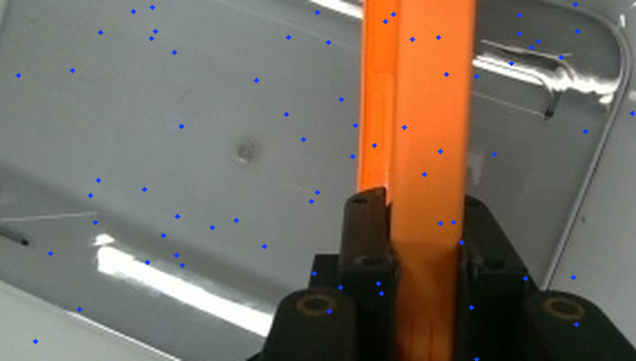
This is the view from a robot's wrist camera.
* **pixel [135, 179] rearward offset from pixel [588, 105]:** 0.038 m.
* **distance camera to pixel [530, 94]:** 0.153 m.
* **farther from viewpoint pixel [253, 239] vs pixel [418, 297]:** Pixel [253, 239].
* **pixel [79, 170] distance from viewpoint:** 0.192 m.
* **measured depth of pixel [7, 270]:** 0.199 m.
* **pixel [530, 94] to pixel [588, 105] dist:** 0.019 m.
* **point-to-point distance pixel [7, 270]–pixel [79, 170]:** 0.050 m.
